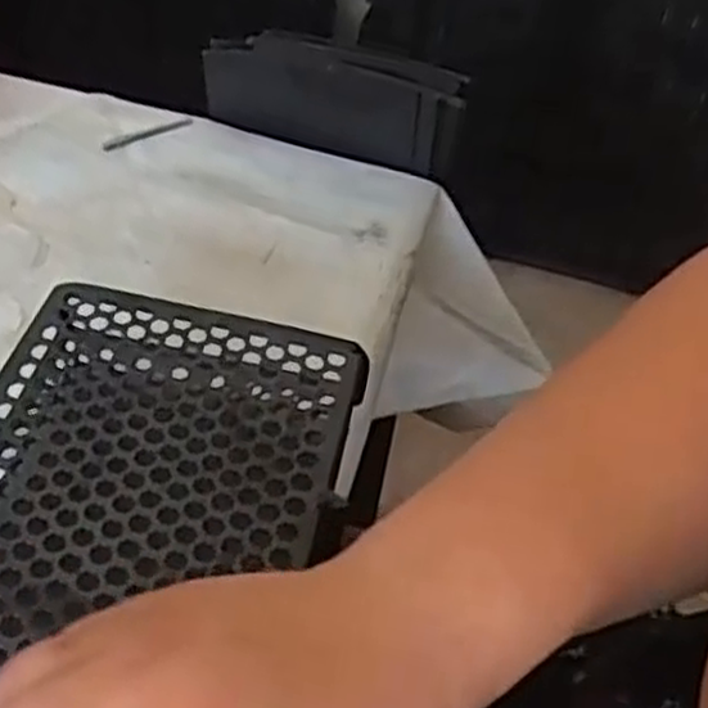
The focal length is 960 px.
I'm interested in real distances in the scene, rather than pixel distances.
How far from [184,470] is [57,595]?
2.79 inches

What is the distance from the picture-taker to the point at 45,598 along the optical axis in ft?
1.049

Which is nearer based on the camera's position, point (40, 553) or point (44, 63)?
point (40, 553)

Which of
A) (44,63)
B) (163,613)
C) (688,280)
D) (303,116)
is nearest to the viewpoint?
(163,613)

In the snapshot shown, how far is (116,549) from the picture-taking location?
1.111 feet

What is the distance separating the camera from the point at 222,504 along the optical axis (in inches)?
14.19

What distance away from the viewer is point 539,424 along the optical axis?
0.329 m

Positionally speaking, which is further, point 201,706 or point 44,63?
point 44,63

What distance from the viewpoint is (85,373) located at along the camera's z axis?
15.55 inches

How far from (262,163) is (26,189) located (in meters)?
0.156

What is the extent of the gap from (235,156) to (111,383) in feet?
0.914

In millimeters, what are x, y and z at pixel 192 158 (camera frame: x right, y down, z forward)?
(-107, -129, 620)

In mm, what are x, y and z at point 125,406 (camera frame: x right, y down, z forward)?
(-95, 22, 388)

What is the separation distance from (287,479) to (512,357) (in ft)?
1.124

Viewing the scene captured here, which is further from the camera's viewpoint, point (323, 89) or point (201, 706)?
point (323, 89)

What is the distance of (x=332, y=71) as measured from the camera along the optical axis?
605mm

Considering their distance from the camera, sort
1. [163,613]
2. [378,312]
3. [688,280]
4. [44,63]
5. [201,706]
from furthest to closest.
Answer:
[44,63] > [378,312] > [688,280] > [163,613] > [201,706]

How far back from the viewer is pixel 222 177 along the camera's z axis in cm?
61.4

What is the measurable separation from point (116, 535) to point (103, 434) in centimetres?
4.8

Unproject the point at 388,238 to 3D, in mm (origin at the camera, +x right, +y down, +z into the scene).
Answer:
(20, -71, 595)

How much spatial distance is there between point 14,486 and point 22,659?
110mm

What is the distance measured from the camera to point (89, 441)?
14.66 inches

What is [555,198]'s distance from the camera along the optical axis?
150.5cm
